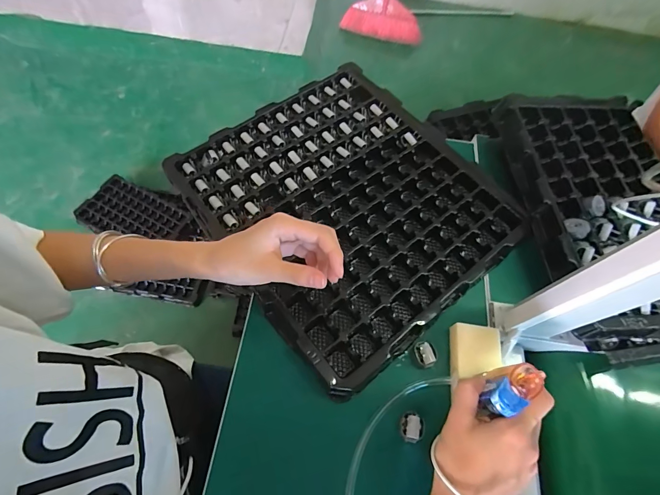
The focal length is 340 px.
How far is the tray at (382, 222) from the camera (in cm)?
47.2
